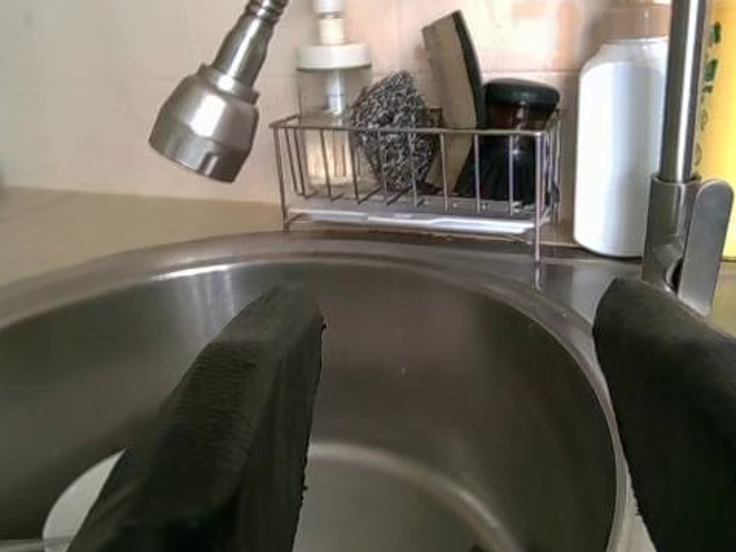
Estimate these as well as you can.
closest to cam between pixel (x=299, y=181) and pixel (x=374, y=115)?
pixel (x=374, y=115)
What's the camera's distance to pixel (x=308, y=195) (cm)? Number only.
47.7
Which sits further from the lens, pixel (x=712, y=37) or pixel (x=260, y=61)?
pixel (x=712, y=37)
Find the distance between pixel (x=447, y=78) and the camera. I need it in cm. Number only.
37.0
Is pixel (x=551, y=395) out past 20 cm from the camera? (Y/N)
Y.
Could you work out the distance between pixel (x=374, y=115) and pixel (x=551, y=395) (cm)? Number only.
21.6
